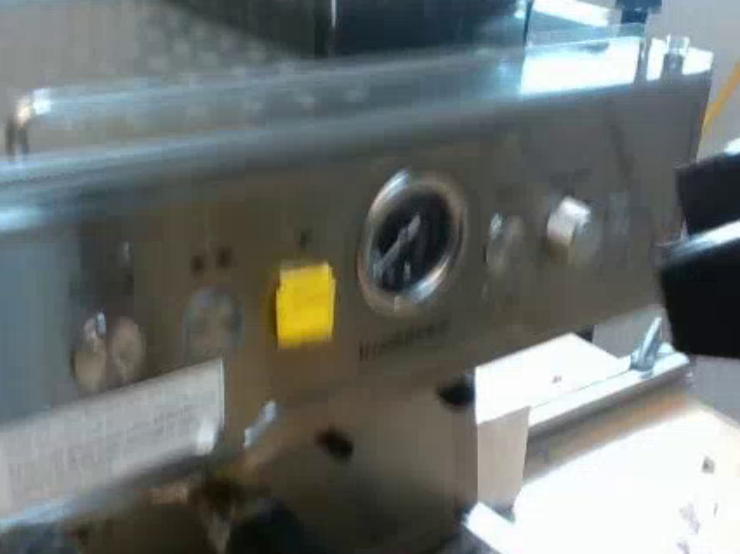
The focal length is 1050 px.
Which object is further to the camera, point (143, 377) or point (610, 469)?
point (610, 469)

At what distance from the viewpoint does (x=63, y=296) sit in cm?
26.3

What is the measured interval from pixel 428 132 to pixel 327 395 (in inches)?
3.46

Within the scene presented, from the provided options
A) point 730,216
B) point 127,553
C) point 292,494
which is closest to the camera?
point 730,216

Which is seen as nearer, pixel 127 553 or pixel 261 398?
pixel 261 398

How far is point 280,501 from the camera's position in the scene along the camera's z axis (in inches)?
13.76

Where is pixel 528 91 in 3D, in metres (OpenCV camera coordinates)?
(0.053, -0.061, 0.351)

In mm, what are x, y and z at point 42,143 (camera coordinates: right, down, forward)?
(-76, -31, 259)

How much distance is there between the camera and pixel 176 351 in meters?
0.290

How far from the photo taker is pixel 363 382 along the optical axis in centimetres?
34.3

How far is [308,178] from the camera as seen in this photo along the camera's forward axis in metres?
0.300

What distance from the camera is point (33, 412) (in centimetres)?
26.9

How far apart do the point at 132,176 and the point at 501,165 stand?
132mm

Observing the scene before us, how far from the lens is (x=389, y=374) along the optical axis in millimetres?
350

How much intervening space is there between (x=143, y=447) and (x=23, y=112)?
0.095m

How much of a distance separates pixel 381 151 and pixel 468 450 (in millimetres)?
294

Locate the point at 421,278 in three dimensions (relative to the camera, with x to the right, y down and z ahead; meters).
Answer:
(0.017, 0.001, 0.345)

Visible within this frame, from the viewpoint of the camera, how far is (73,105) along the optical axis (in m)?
0.264

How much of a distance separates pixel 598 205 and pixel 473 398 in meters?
0.114

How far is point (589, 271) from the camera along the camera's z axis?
0.400 meters

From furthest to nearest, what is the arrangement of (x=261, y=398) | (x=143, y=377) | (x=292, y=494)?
(x=292, y=494), (x=261, y=398), (x=143, y=377)

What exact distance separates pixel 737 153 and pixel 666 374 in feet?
1.928

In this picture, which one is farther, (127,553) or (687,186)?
(127,553)
